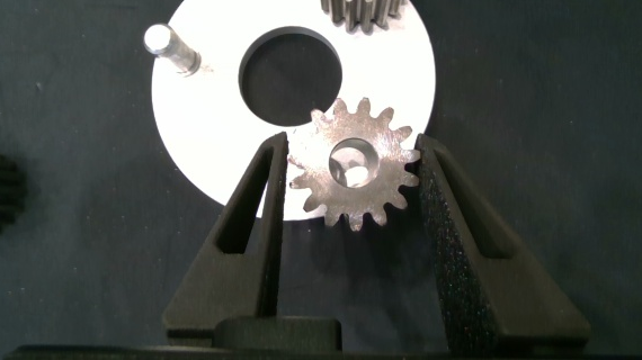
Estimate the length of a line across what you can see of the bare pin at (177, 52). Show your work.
True size ~ 3.0 cm
Edges: (147, 29), (198, 68)
Apparent size = sqrt((198 - 147)**2 + (68 - 29)**2) = 64 px
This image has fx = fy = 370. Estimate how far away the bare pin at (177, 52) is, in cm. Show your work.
Distance = focal length * true size / apparent size = 370 * 3.0 / 64 = 17.3 cm
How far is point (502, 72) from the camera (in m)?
0.180
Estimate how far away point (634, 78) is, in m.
0.176
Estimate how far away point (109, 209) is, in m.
0.180
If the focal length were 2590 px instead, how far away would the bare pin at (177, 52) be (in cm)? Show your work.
Distance = focal length * true size / apparent size = 2590 * 3.0 / 64 = 121.4 cm
